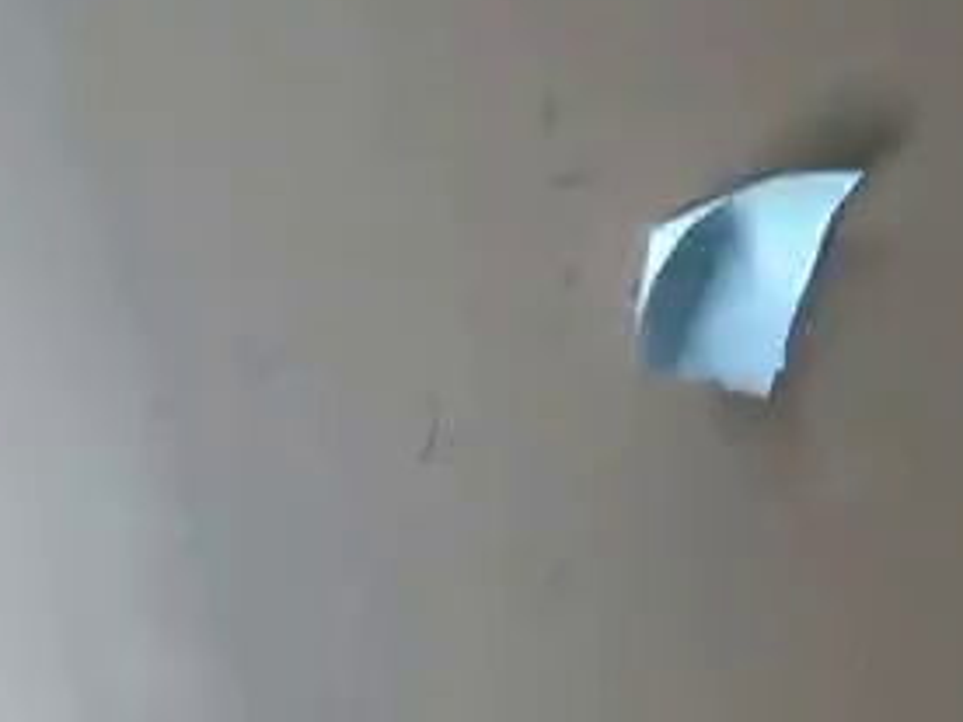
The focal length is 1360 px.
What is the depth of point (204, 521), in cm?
41.8
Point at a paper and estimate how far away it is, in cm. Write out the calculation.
Pixel: (730, 263)
Endpoints: (684, 376), (767, 180)
Span in pixels = sqrt((767 - 684)^2 + (376 - 180)^2) = 213 px
Actual span: about 5.9 cm
Depth = focal length * actual span / span in pixels = 1360 * 5.9 / 213 = 37.7 cm
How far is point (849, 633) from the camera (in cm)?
40.6
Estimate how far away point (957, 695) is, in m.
0.408
